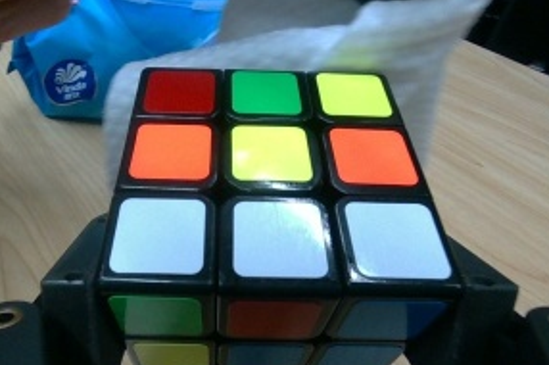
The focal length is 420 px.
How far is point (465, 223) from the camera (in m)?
0.236
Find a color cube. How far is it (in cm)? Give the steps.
Pixel: (279, 271)
Edge pixels: (109, 229), (445, 233)
Apparent span = √((445 − 109)² + (233 − 229)²) = 336 px
Physical span ≈ 5.8 cm
Distance = focal length × physical span ÷ apparent span = 420 × 5.8 ÷ 336 = 7.2 cm
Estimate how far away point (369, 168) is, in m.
0.078
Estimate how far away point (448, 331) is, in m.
0.071
